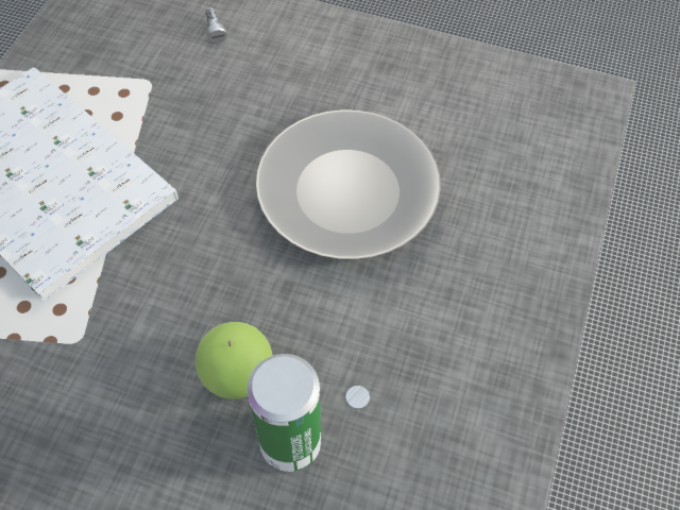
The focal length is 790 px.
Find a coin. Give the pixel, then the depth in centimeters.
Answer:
(357, 396), 71.2 centimeters

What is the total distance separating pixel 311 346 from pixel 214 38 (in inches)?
16.20

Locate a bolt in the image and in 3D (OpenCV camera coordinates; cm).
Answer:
(215,28), at (-14.6, -26.5, 92.4)

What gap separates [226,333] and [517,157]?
1.256ft

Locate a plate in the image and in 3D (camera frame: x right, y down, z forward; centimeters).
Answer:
(347, 184), at (0.8, -7.4, 83.2)

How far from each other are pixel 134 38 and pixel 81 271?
0.322 m

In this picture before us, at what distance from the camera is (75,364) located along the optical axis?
28.60 inches

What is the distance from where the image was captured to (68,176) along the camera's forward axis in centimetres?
81.8

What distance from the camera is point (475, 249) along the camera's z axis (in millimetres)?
797

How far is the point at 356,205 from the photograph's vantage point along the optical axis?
0.818 m

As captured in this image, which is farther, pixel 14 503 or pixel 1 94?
pixel 1 94

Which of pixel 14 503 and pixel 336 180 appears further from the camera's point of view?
pixel 336 180

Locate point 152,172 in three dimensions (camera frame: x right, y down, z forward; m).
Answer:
(-0.195, -0.086, 0.822)

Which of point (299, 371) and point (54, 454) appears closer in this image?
point (299, 371)

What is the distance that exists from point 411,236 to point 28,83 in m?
0.467

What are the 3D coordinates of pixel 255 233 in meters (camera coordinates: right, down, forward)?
(-0.086, -0.022, 0.804)

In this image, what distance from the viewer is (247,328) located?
686mm

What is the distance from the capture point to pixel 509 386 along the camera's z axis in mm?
721

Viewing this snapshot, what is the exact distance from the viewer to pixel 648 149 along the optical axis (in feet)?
5.451

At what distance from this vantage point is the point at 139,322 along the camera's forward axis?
750 mm

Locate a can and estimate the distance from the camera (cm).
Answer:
(286,411), 56.6 cm
